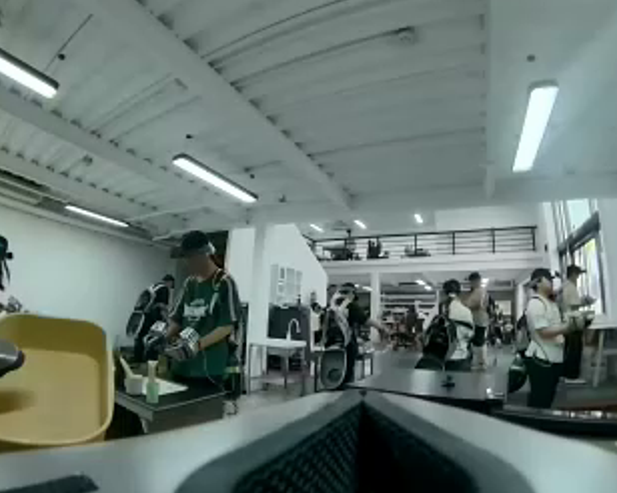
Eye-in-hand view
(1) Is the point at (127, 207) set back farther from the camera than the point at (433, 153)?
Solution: Yes.
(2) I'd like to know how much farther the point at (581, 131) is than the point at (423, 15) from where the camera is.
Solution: Just about 0.57 m.
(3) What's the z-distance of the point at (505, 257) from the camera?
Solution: Approximately 4.75 m.
